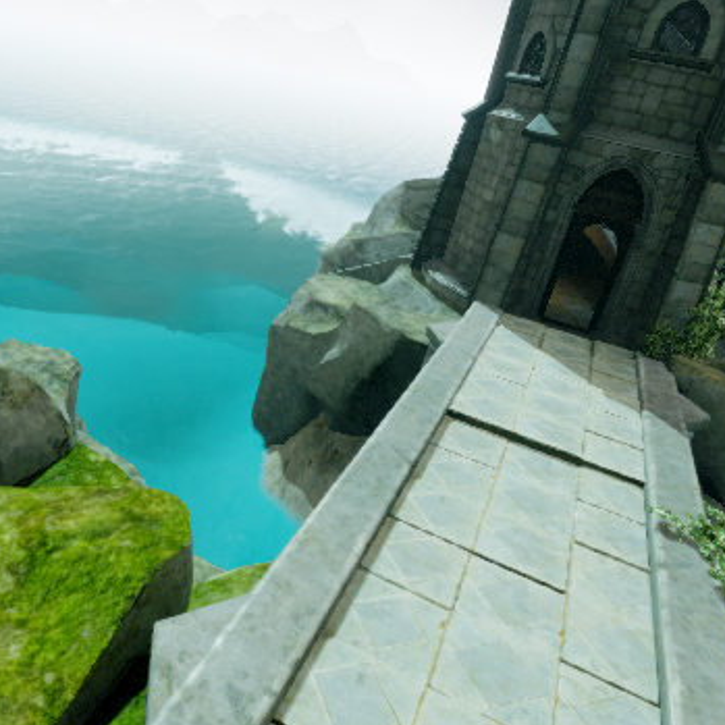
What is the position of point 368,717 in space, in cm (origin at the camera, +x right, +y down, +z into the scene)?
(1, 275, 528)

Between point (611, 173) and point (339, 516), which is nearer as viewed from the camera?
point (339, 516)

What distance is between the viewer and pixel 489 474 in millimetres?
9182

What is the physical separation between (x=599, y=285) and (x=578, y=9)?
8.62 metres

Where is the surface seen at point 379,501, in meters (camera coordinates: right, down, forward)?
(0.14, 1.55, 7.59)

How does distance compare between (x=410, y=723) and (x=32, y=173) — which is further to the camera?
(x=32, y=173)

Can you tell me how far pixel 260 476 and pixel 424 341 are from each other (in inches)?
212

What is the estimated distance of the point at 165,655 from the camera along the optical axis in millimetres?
5042

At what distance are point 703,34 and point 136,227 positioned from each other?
58835 millimetres

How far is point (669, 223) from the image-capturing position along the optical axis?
14.7 metres

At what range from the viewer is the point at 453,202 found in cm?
1792

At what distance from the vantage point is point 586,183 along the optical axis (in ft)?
48.7

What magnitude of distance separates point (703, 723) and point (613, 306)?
1071 cm

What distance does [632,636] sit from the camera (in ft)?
22.9

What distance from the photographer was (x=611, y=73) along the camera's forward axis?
46.6 feet

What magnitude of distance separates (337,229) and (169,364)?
56.3 metres

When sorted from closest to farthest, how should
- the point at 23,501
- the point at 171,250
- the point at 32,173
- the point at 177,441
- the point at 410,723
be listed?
the point at 410,723
the point at 23,501
the point at 177,441
the point at 171,250
the point at 32,173

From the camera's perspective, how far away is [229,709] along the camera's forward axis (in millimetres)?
4783

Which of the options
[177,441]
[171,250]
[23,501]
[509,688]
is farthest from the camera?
[171,250]

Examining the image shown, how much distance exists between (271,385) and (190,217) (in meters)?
56.4

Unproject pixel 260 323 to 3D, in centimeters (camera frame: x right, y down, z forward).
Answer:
(-537, -205, 3367)

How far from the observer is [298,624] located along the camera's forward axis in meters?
5.67

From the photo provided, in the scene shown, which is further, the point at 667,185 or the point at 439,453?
the point at 667,185
